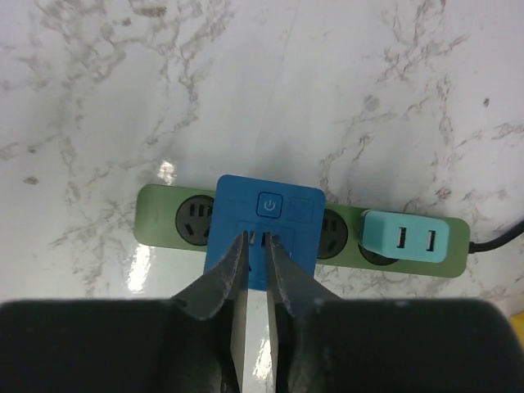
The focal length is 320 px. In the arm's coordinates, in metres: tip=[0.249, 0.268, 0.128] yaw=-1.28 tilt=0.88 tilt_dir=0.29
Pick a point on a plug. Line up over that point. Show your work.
Plug: at (394, 235)
Going straight down, the gripper lands at: (256, 236)
Error right in the picture ≈ 0.081 m
Error up in the picture ≈ -0.001 m
Picture right, in the arm's axes = (cos(yaw), sin(yaw)) = (cos(-1.28), sin(-1.28)) = (0.287, -0.958)
Picture up, in the arm's axes = (-sin(yaw), cos(yaw)) = (0.958, 0.287)
Move = error right × picture right + error up × picture up = 0.081 × (0.287, -0.958) + (-0.001) × (0.958, 0.287) = (0.022, -0.078) m
New position = tip + move = (0.249, 0.268) + (0.022, -0.078) = (0.271, 0.190) m
Length of the move = √(0.022² + (-0.078)²) = 0.081 m
Lined up before moving (within 0.02 m)? 0.081 ≥ 0.02, so no
